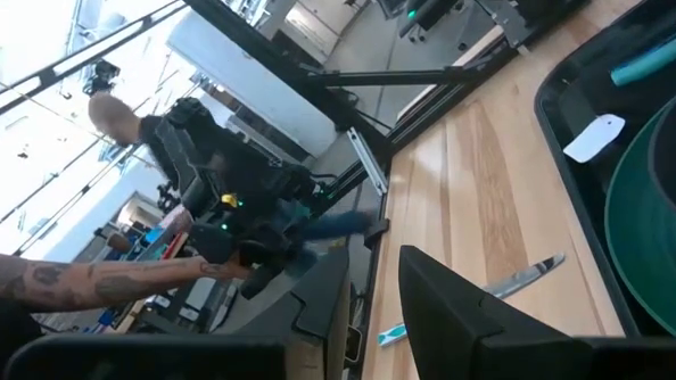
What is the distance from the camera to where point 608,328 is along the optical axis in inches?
10.19

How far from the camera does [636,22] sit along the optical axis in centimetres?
40.8

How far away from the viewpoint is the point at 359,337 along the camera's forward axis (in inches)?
18.34

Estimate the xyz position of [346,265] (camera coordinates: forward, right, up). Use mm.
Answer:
(90, 2, -18)

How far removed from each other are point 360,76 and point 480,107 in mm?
221

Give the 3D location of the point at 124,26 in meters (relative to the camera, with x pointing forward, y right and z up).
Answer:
(3.243, -1.877, 1.436)

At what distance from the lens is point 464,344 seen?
0.207ft

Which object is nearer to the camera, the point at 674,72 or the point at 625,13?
the point at 674,72

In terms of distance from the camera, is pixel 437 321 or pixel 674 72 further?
pixel 674 72

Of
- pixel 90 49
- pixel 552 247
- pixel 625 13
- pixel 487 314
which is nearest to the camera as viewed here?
pixel 487 314

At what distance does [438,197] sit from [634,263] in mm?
309

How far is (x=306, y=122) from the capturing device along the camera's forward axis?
14.336 ft

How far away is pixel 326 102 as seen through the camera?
2.404ft

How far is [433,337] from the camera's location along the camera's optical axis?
0.078m

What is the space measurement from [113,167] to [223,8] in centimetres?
400.3

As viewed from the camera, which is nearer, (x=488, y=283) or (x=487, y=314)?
(x=487, y=314)

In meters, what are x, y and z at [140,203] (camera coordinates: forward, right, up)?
(3.964, -2.128, -0.142)

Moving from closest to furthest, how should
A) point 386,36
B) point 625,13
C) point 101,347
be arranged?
point 101,347 < point 625,13 < point 386,36

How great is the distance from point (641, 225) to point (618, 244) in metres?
0.025

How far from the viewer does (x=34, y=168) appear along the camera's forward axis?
366.9cm

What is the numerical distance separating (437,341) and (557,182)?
1.203 ft

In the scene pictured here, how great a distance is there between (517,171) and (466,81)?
277 mm

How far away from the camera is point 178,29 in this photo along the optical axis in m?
3.892
